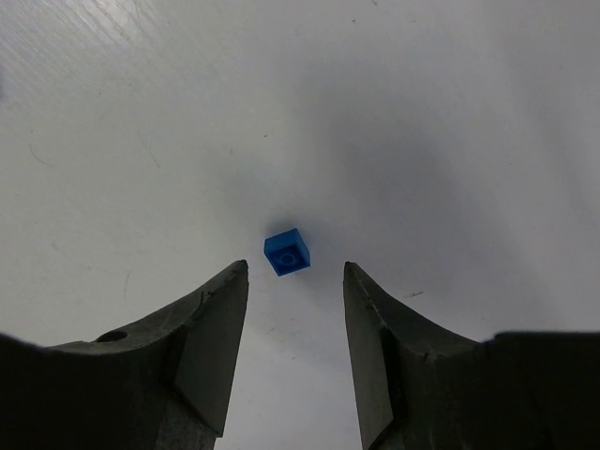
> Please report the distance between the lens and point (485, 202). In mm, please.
159
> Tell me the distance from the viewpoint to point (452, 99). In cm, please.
13.4
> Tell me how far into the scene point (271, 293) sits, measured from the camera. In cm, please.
18.7
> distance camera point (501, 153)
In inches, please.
5.7
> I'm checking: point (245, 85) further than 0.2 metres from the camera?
No.
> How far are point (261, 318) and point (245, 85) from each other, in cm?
12.0
